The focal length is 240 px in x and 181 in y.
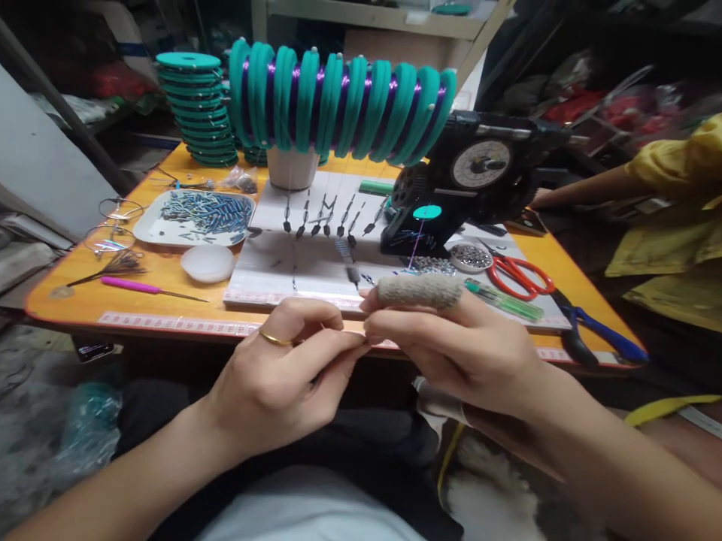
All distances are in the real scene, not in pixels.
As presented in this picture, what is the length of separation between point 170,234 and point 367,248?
26.0cm

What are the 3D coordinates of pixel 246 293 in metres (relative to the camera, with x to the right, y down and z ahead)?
(-0.118, 0.033, 0.231)

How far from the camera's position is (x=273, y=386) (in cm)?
10.6

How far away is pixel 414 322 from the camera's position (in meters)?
0.117

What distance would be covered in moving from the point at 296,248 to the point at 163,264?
0.161 meters

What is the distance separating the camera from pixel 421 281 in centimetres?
12.9

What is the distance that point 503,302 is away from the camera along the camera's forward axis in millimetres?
319

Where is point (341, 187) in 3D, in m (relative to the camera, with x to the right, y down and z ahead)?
(-0.034, -0.181, 0.396)

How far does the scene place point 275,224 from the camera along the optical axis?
31.0 centimetres

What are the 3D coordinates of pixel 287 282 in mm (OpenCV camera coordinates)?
(-81, 18, 254)

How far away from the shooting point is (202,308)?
0.737ft

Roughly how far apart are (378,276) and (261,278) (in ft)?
0.449

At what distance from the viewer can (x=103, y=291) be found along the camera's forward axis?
20.2 centimetres

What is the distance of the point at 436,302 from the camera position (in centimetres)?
12.6

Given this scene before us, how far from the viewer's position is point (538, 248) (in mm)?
464

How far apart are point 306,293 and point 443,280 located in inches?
6.26

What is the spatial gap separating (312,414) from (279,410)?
3.2cm

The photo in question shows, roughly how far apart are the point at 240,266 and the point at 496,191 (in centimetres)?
27.9
